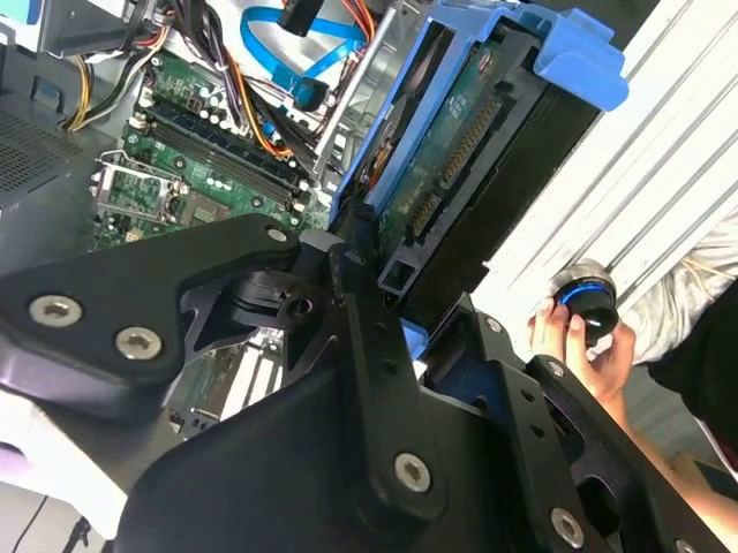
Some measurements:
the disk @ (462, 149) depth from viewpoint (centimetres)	10.3
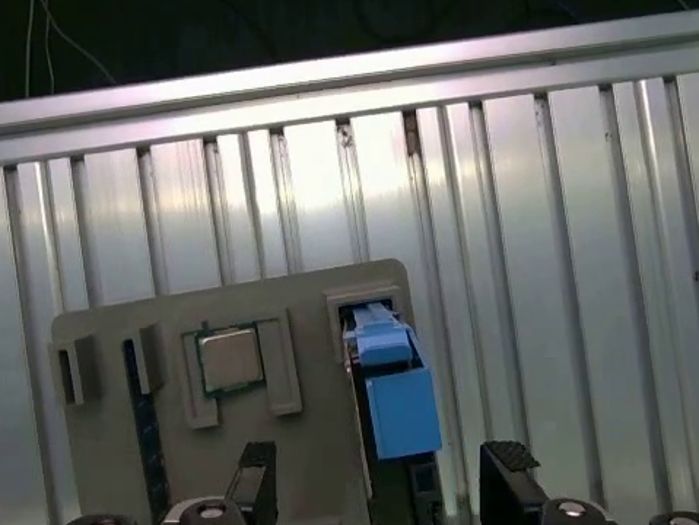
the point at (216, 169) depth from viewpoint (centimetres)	34.7
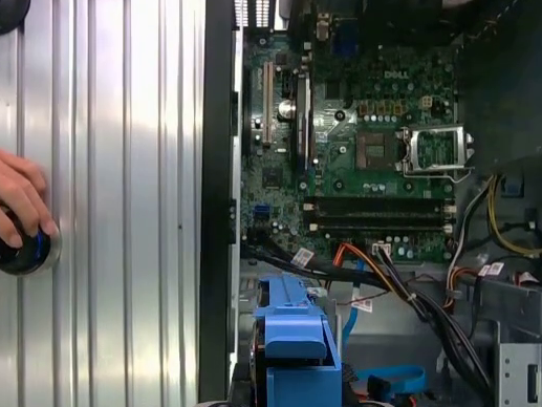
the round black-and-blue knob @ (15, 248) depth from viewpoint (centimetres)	39.8
